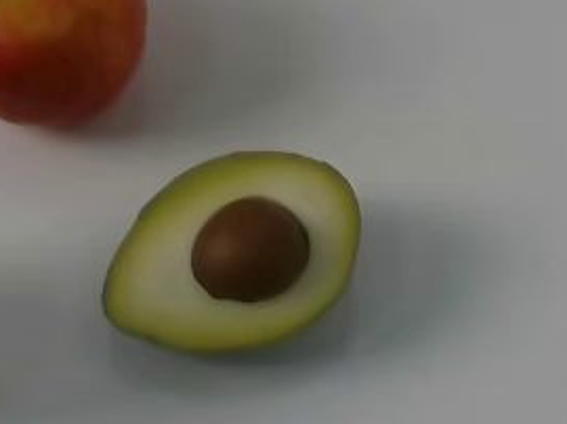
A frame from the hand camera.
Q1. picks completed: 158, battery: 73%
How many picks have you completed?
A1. I have completed 158 picks.

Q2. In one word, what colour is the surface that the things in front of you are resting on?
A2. White

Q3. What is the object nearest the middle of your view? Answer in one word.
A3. Avocado

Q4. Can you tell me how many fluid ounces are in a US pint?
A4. 16 fluid ounces

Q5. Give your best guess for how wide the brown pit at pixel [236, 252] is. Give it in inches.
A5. 1.5 inches

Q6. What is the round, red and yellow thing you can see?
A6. A piece of fruit, probably an apple

